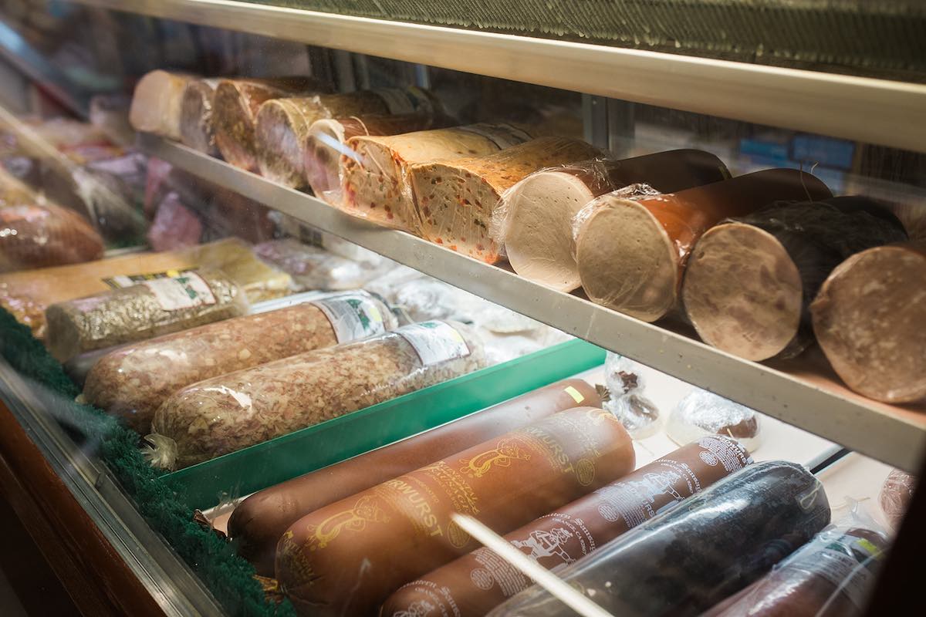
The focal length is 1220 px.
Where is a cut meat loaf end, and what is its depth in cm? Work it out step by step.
Pixel: (481, 190)
Edge pixels: (423, 226), (579, 140)
Span in pixels = sqrt((579 - 423)**2 + (226 - 140)**2) = 178 px
True span ~ 17.0 cm
Distance = focal length * true span / span in pixels = 1220 * 17.0 / 178 = 116.5 cm
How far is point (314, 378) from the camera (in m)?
1.373
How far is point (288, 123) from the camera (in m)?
1.395
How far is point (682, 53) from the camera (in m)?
0.949
